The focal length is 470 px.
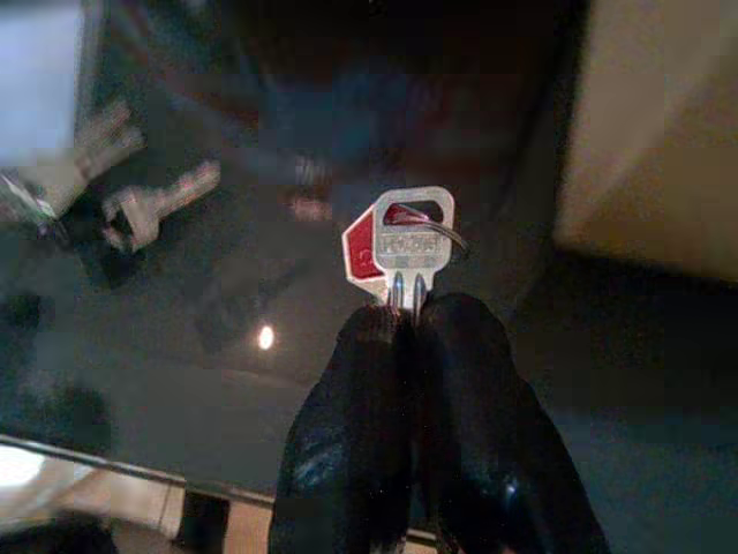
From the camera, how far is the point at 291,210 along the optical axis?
0.16m

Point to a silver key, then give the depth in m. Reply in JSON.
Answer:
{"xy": [405, 248], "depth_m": 0.100}

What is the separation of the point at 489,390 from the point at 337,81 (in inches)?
5.54

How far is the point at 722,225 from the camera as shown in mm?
106

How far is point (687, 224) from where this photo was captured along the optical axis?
4.36 inches

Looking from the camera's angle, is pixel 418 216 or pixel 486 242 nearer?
pixel 418 216

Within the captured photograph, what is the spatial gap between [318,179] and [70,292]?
0.09m

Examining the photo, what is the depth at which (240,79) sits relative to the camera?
176 mm

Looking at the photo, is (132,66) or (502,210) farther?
(132,66)

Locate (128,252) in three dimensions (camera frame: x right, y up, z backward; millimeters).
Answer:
(-81, 7, -158)

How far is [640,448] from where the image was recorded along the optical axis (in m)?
0.12

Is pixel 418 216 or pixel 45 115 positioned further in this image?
pixel 45 115

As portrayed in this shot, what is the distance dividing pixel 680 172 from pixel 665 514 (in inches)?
3.36

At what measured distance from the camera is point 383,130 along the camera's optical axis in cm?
16.3

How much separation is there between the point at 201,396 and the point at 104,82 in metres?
0.13

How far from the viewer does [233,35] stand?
0.603 feet

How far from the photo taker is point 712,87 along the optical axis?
78 mm

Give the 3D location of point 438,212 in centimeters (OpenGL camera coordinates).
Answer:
(1.6, 1.4, -10.5)
